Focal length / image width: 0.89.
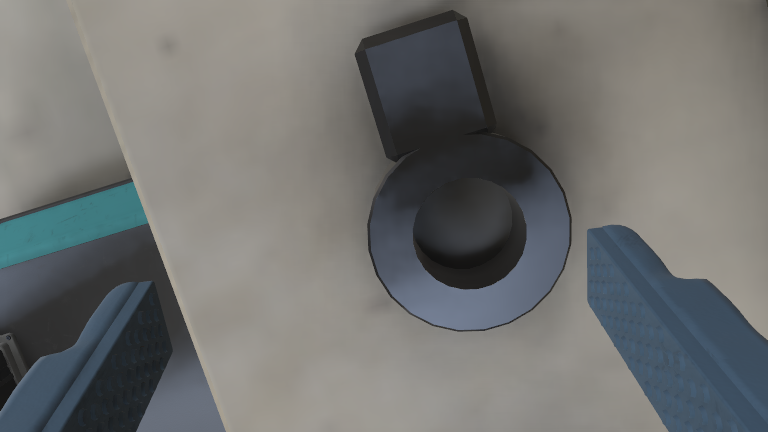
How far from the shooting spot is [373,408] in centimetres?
28.2

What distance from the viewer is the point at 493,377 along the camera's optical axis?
279 mm

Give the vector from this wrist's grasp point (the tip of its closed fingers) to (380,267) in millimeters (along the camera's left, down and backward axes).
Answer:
(-1, 0, -78)

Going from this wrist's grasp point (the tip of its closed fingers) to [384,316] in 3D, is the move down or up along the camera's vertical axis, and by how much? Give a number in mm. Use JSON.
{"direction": "down", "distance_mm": 23}

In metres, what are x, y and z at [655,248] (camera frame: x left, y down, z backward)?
(-0.107, 0.013, -0.269)

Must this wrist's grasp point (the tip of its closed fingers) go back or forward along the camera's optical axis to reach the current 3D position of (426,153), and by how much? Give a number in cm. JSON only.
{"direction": "forward", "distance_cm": 7.2}

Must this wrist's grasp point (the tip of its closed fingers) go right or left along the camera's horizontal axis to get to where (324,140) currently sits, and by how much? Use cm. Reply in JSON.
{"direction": "left", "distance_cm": 2.1}

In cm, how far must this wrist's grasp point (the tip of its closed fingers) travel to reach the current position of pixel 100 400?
6.4

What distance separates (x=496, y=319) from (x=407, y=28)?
106 millimetres

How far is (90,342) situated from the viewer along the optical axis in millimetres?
134

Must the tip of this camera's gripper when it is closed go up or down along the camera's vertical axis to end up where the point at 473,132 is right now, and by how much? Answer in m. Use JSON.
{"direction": "up", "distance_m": 0.046}

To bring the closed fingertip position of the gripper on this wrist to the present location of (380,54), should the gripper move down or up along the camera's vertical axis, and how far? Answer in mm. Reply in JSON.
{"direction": "up", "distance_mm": 72}

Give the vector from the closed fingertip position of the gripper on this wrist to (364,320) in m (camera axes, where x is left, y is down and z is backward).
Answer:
(0.006, 0.024, -0.113)

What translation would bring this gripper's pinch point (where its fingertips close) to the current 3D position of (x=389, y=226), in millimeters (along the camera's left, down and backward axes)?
(-4, -14, -76)

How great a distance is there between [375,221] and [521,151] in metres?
0.056

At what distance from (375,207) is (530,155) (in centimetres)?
5.6

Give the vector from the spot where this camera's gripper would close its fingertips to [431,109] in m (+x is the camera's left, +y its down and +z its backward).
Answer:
(-0.018, -0.054, -0.069)

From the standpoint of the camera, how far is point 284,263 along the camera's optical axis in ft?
0.894

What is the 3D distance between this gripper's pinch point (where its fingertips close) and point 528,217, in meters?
0.093

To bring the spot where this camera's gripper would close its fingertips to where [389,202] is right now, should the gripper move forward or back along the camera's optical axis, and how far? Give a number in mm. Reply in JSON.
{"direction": "forward", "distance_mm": 75}
